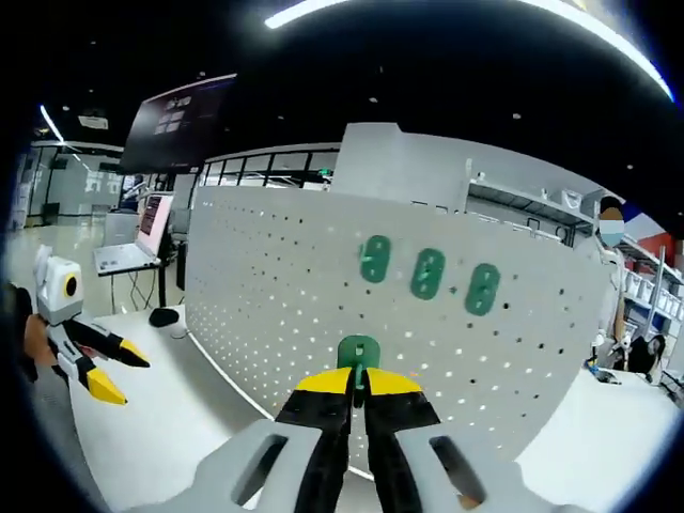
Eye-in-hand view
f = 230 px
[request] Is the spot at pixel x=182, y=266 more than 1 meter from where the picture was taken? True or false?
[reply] true
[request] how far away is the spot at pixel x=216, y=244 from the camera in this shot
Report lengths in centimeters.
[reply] 35.4 centimeters
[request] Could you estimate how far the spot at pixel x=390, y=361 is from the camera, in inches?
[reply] 8.2 inches
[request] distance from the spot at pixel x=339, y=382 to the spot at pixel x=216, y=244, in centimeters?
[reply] 37.1 centimeters
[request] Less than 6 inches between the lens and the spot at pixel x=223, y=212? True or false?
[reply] false
